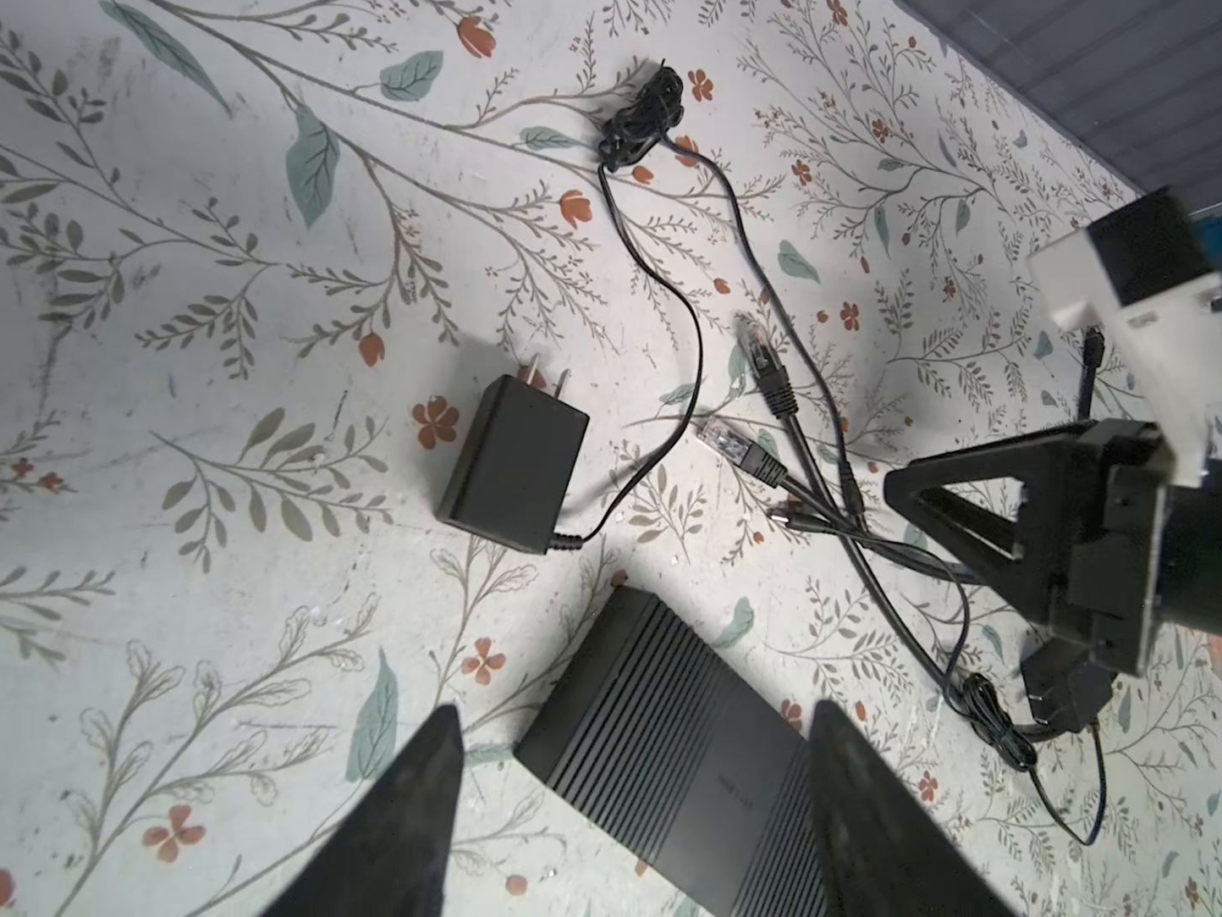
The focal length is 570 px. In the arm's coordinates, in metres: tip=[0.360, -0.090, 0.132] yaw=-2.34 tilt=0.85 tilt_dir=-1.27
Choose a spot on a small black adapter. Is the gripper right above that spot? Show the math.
Small black adapter: at (518, 456)
Spot straight below the gripper: (460, 649)
Offset right in the picture ≈ 0.007 m
Offset up in the picture ≈ 0.059 m
Picture right, in the arm's axes = (cos(yaw), sin(yaw)) = (cos(-2.34), sin(-2.34)) = (-0.696, -0.718)
Picture up, in the arm's axes = (-sin(yaw), cos(yaw)) = (0.718, -0.696)
Move = offset right · picture right + offset up · picture up = 0.007 · (-0.696, -0.718) + 0.059 · (0.718, -0.696) = (0.037, -0.046) m
Target = tip + move = (0.360, -0.090) + (0.037, -0.046) = (0.397, -0.136) m
Length of the move = √(0.037² + (-0.046)²) = 0.059 m
Lined up (within 0.02 m)? 0.059 ≥ 0.02, so no
